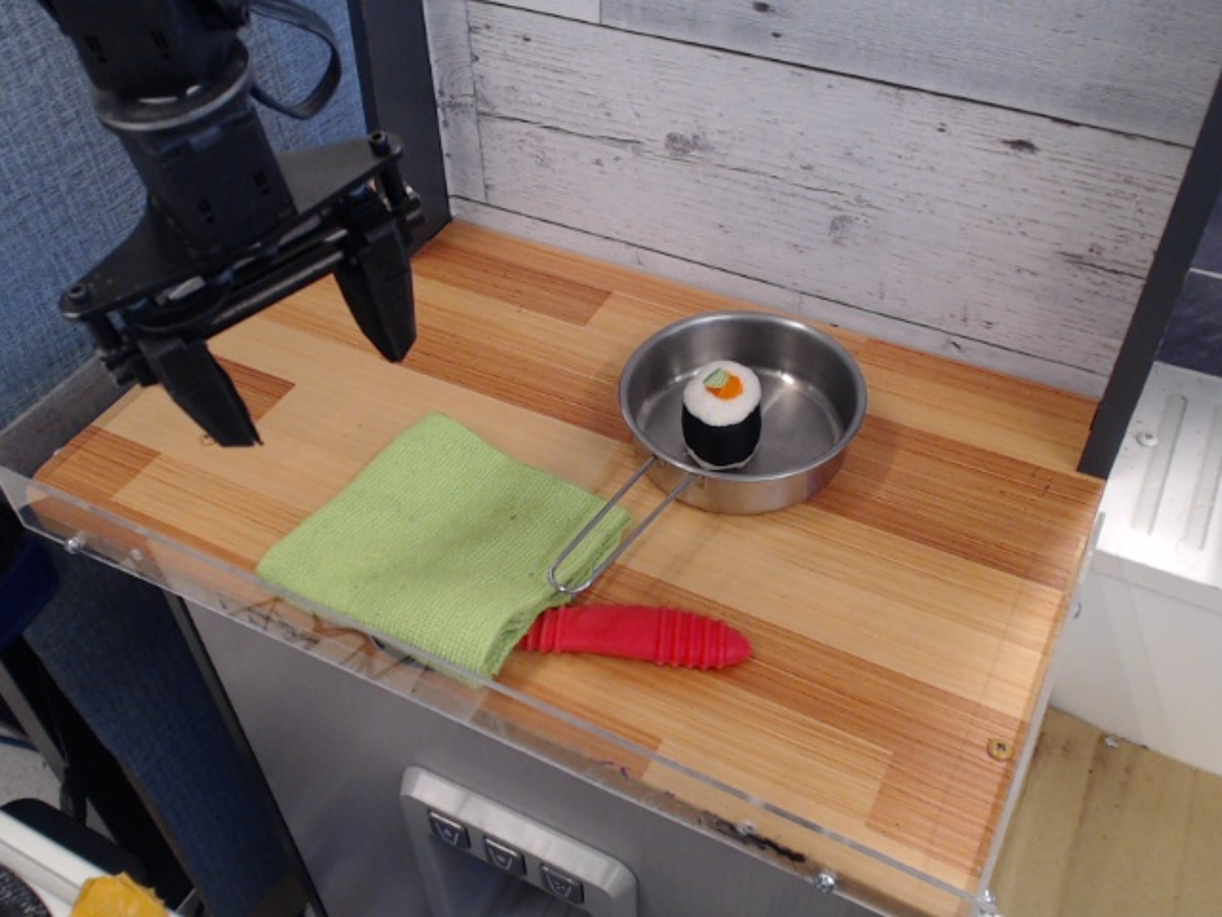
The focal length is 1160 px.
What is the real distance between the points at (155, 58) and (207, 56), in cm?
1.1
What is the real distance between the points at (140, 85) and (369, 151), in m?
0.071
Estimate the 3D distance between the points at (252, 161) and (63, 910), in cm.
18.3
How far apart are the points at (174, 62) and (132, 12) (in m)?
0.014
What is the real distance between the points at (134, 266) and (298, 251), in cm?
4.5
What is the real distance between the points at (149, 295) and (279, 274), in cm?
3.8
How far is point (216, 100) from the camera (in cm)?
27.3
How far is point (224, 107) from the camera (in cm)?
27.5
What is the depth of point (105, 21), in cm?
26.0
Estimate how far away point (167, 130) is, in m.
0.272
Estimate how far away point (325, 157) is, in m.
0.331
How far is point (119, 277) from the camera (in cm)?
30.8
